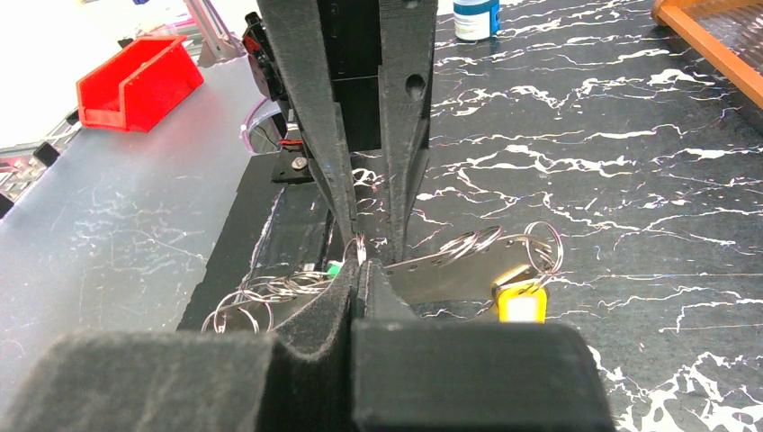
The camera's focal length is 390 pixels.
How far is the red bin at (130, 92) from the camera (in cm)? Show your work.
True span ≈ 19.6 cm
Edge pixels: (85, 125), (187, 53)
Span in the image = √((187 - 85)² + (125 - 53)²) = 125 px
Depth = focal length × true span / span in the image = 390 × 19.6 / 125 = 61.2 cm
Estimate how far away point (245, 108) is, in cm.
58.8
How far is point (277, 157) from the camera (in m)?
0.480
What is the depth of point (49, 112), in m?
0.703
